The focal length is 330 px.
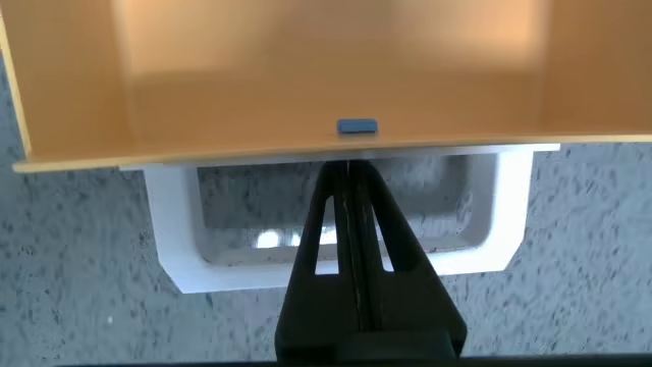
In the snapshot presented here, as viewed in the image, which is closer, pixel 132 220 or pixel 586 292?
pixel 132 220

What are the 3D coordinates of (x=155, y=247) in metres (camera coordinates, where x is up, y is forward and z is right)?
(-0.033, 0.165, -0.083)

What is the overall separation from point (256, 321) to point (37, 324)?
0.366ft

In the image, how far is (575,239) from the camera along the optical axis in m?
0.18

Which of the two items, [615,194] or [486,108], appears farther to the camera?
[615,194]

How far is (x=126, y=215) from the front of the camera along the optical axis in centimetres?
16.0

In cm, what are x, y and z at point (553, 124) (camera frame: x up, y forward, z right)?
(2.3, 13.2, 9.5)

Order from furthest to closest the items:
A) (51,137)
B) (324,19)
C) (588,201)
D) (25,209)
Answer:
(588,201), (25,209), (324,19), (51,137)

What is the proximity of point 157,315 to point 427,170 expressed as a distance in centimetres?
16.0

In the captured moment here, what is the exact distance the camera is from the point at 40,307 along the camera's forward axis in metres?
0.17

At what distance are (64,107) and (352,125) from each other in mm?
91

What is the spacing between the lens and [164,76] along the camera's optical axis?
132mm

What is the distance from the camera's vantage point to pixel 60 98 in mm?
96

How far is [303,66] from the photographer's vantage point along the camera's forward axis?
0.13 metres

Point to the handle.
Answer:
(174, 254)

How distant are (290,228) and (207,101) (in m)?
0.07

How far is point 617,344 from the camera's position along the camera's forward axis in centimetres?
20.2

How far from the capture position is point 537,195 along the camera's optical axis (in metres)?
0.18
